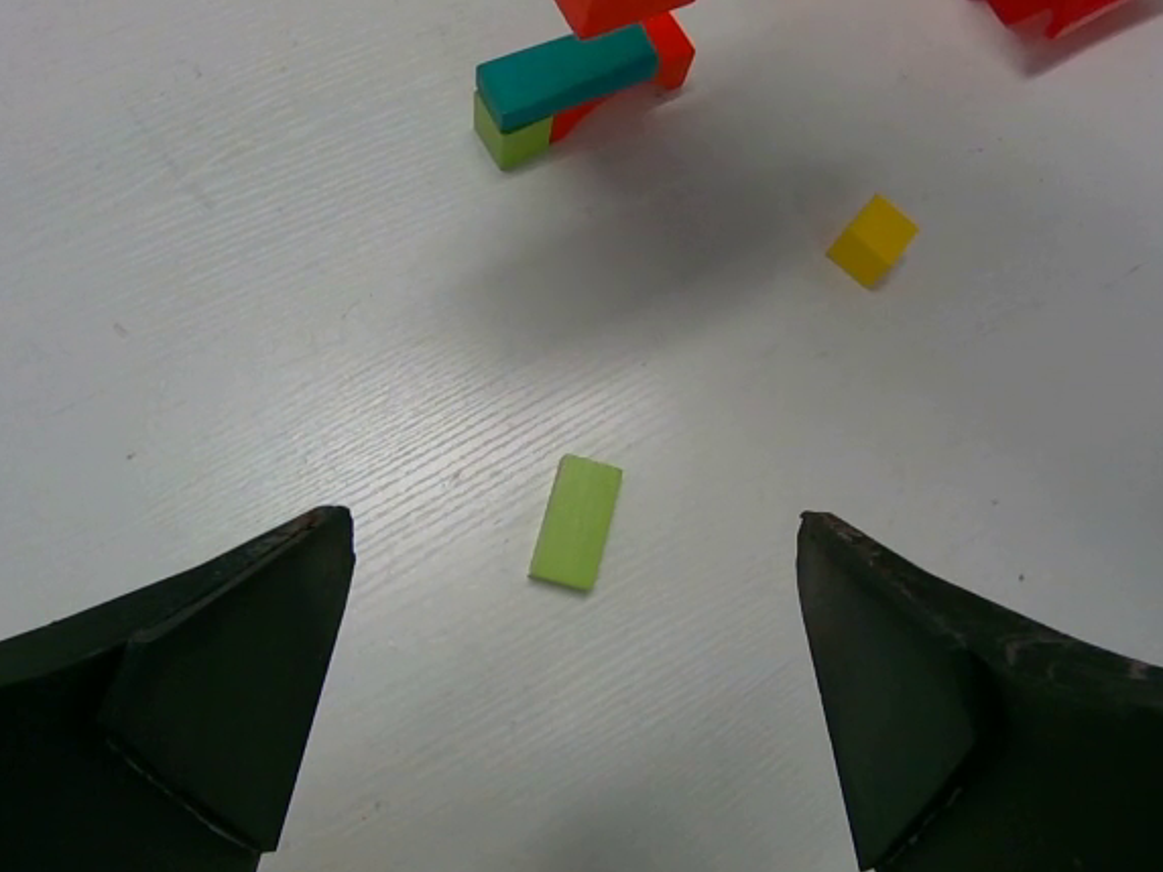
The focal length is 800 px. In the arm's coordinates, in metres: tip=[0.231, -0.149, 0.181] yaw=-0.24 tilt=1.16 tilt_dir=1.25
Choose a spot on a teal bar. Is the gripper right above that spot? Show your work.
Teal bar: at (535, 84)
Spot straight below the gripper: (507, 595)
Error right in the image ≈ 0.001 m
Error up in the image ≈ 0.202 m
Image right, in the arm's axes = (cos(yaw), sin(yaw)) = (cos(-0.24), sin(-0.24)) = (0.971, -0.238)
Image up, in the arm's axes = (-sin(yaw), cos(yaw)) = (0.238, 0.971)
Move = error right * image right + error up * image up = 0.001 * (0.971, -0.238) + 0.202 * (0.238, 0.971) = (0.049, 0.196) m
Goal = tip + move = (0.231, -0.149) + (0.049, 0.196) = (0.280, 0.047) m
Distance to move = sqrt(0.049^2 + 0.196^2) = 0.202 m
Lined up (within 0.02 m)? 0.202 >= 0.02, so no
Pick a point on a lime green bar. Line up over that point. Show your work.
Lime green bar: at (566, 553)
Spot straight below the gripper: (507, 595)
Error right in the image ≈ 0.021 m
Error up in the image ≈ 0.015 m
Image right, in the arm's axes = (cos(yaw), sin(yaw)) = (cos(-0.24), sin(-0.24)) = (0.971, -0.238)
Image up, in the arm's axes = (-sin(yaw), cos(yaw)) = (0.238, 0.971)
Move = error right * image right + error up * image up = 0.021 * (0.971, -0.238) + 0.015 * (0.238, 0.971) = (0.024, 0.010) m
Goal = tip + move = (0.231, -0.149) + (0.024, 0.010) = (0.255, -0.139) m
Distance to move = sqrt(0.024^2 + 0.010^2) = 0.026 m
Lined up before moving (within 0.02 m)? 0.026 >= 0.02, so no
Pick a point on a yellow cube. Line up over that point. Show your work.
Yellow cube: at (879, 236)
Spot straight below the gripper: (507, 595)
Error right in the image ≈ 0.154 m
Error up in the image ≈ 0.154 m
Image right, in the arm's axes = (cos(yaw), sin(yaw)) = (cos(-0.24), sin(-0.24)) = (0.971, -0.238)
Image up, in the arm's axes = (-sin(yaw), cos(yaw)) = (0.238, 0.971)
Move = error right * image right + error up * image up = 0.154 * (0.971, -0.238) + 0.154 * (0.238, 0.971) = (0.186, 0.113) m
Goal = tip + move = (0.231, -0.149) + (0.186, 0.113) = (0.417, -0.036) m
Distance to move = sqrt(0.186^2 + 0.113^2) = 0.218 m
Lined up before moving (within 0.02 m)? 0.218 >= 0.02, so no
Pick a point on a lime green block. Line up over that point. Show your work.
Lime green block: at (517, 147)
Spot straight below the gripper: (507, 595)
Error right in the image ≈ -0.004 m
Error up in the image ≈ 0.189 m
Image right, in the arm's axes = (cos(yaw), sin(yaw)) = (cos(-0.24), sin(-0.24)) = (0.971, -0.238)
Image up, in the arm's axes = (-sin(yaw), cos(yaw)) = (0.238, 0.971)
Move = error right * image right + error up * image up = -0.004 * (0.971, -0.238) + 0.189 * (0.238, 0.971) = (0.041, 0.184) m
Goal = tip + move = (0.231, -0.149) + (0.041, 0.184) = (0.272, 0.035) m
Distance to move = sqrt(0.041^2 + 0.184^2) = 0.189 m
Lined up before moving (within 0.02 m)? 0.189 >= 0.02, so no
